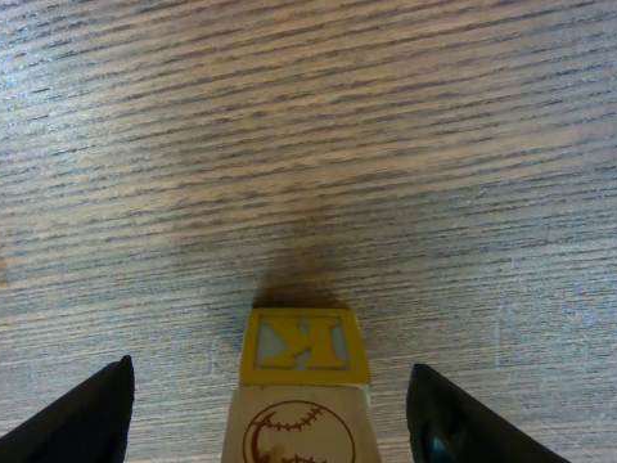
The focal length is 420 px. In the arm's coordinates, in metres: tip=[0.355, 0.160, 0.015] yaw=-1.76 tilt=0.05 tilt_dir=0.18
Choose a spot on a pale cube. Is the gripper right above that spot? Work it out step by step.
Pale cube: at (304, 385)
Going straight down, the gripper lands at: (268, 383)
Offset right in the picture ≈ 0.007 m
Offset up in the picture ≈ 0.005 m
Picture right, in the arm's axes = (cos(yaw), sin(yaw)) = (cos(-1.76), sin(-1.76)) = (-0.188, -0.982)
Picture up, in the arm's axes = (-sin(yaw), cos(yaw)) = (0.982, -0.188)
Move = offset right × picture right + offset up × picture up = 0.007 × (-0.188, -0.982) + 0.005 × (0.982, -0.188) = (0.004, -0.008) m
New position = tip + move = (0.355, 0.160) + (0.004, -0.008) = (0.359, 0.152) m
Length of the move = √(0.004² + (-0.008)²) = 0.009 m
Lined up (within 0.02 m)? 0.009 < 0.02, so yes
